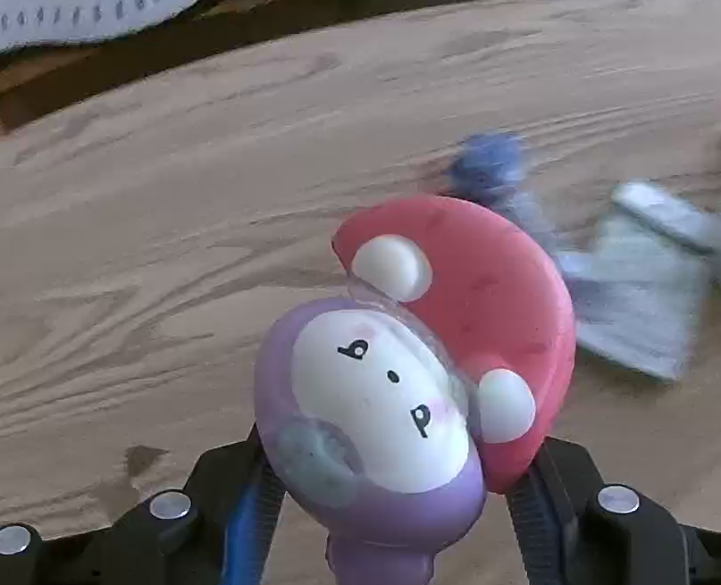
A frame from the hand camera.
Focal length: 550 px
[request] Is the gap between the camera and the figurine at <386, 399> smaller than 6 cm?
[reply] nope
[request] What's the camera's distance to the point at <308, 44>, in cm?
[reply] 36 cm
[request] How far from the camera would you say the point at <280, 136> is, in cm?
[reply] 31 cm
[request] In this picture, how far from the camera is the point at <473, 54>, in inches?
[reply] 13 in
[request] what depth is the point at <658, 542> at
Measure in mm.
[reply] 63 mm
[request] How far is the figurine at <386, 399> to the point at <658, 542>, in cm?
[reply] 5 cm
